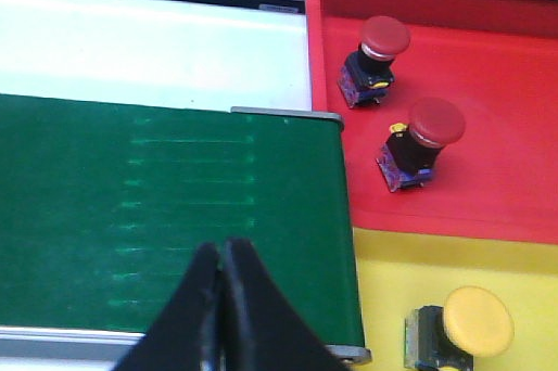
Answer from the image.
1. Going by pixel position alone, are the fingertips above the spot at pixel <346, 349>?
Yep.
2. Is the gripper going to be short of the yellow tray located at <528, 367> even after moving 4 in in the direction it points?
Yep
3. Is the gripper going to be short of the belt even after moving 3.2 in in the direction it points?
Yep
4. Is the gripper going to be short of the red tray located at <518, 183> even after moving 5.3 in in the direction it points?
Yep
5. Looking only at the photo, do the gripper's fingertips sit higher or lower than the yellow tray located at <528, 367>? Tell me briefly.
The gripper's fingertips are higher in the photo.
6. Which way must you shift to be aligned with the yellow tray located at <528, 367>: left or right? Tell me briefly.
Right.
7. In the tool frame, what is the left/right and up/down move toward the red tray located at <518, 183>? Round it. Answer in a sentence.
Move the gripper 9 in to the right and 5 in down.
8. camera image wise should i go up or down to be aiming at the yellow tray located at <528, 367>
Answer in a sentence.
Shift down.
